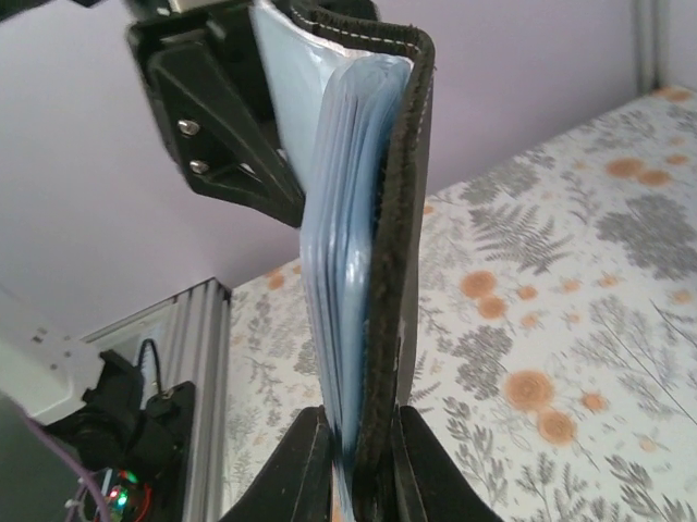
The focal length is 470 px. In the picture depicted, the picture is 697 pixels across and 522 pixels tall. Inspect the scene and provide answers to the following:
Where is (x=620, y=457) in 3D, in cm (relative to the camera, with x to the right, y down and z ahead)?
(20.5, 14.8, 34.5)

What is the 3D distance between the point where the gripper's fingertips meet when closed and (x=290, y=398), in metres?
0.451

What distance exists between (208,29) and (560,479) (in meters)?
0.377

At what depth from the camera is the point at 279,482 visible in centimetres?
6.2

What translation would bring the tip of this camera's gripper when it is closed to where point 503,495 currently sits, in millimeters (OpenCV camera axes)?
(118, 149, 266)

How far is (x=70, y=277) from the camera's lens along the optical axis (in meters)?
0.732

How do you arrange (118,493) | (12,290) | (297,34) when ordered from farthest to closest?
(12,290), (118,493), (297,34)

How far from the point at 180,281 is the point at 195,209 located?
141mm

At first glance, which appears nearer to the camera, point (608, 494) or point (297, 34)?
point (297, 34)

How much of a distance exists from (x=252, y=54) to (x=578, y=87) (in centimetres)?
64.0

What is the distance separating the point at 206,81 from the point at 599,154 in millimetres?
577

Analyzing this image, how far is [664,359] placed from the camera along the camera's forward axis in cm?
38.3

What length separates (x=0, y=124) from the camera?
585 millimetres

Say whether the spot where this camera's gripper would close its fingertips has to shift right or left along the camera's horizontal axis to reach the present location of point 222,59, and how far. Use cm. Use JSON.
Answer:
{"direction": "left", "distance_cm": 4.9}

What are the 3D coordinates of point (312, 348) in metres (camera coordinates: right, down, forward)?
(-0.044, 0.106, 0.566)

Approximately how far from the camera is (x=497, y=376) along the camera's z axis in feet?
1.430

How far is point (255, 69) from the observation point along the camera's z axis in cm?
17.2

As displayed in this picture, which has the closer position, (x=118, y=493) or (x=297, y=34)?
(x=297, y=34)

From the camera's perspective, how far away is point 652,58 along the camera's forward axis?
64.0 cm

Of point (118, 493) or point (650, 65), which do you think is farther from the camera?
point (650, 65)

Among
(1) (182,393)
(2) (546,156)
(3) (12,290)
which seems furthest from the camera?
(3) (12,290)

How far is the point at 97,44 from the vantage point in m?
0.549

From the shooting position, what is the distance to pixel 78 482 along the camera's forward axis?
55.7 centimetres

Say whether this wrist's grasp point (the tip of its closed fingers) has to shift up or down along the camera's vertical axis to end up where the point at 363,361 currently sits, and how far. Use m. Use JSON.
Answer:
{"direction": "up", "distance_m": 0.018}

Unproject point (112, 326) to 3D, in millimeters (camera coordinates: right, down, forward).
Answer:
(-398, 111, 790)

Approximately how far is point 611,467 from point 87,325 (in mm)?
784

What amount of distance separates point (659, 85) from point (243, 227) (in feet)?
2.112
